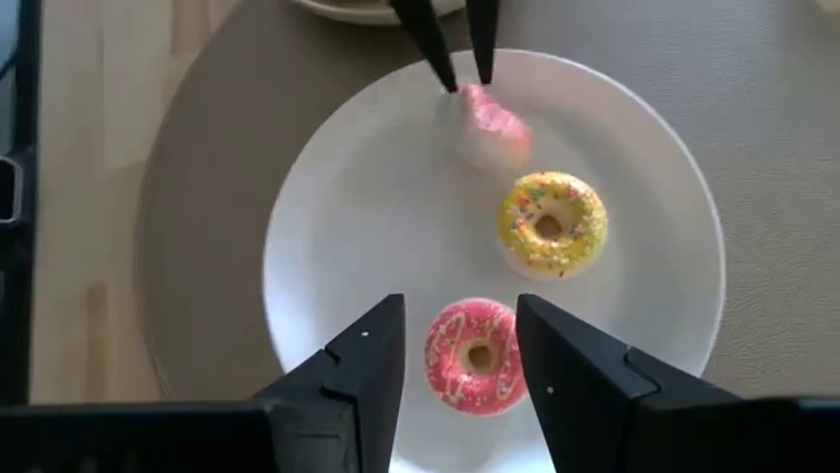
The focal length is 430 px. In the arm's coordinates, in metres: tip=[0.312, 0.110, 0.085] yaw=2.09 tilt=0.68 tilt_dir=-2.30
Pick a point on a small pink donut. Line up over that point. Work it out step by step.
Small pink donut: pixel (474, 361)
Spot straight below the gripper: (495, 327)
Error right in the picture ≈ -0.009 m
Error up in the picture ≈ -0.013 m
Picture right, in the arm's axes = (cos(yaw), sin(yaw)) = (cos(2.09), sin(2.09)) = (-0.496, 0.868)
Picture up, in the arm's axes = (-sin(yaw), cos(yaw)) = (-0.868, -0.496)
Move = error right × picture right + error up × picture up = -0.009 × (-0.496, 0.868) + (-0.013) × (-0.868, -0.496) = (0.016, -0.001) m
Target = tip + move = (0.312, 0.110) + (0.016, -0.001) = (0.328, 0.109) m
Length of the move = √(0.016² + (-0.001)²) = 0.016 m
Lined up before moving (within 0.02 m)? 0.016 < 0.02, so yes
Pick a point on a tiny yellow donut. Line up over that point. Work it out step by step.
Tiny yellow donut: pixel (553, 214)
Spot straight below the gripper: (495, 327)
Error right in the picture ≈ 0.026 m
Error up in the picture ≈ 0.046 m
Picture right, in the arm's axes = (cos(yaw), sin(yaw)) = (cos(2.09), sin(2.09)) = (-0.496, 0.868)
Picture up, in the arm's axes = (-sin(yaw), cos(yaw)) = (-0.868, -0.496)
Move = error right × picture right + error up × picture up = 0.026 × (-0.496, 0.868) + 0.046 × (-0.868, -0.496) = (-0.053, 0.000) m
Target = tip + move = (0.312, 0.110) + (-0.053, 0.000) = (0.259, 0.110) m
Length of the move = √((-0.053)² + 0.000²) = 0.053 m
Lined up before moving (within 0.02 m)? 0.053 ≥ 0.02, so no
